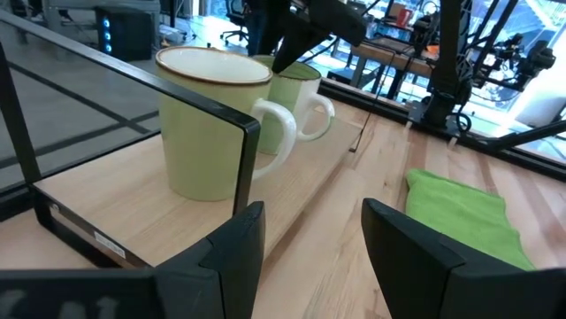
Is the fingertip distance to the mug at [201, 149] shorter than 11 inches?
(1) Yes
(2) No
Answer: 1
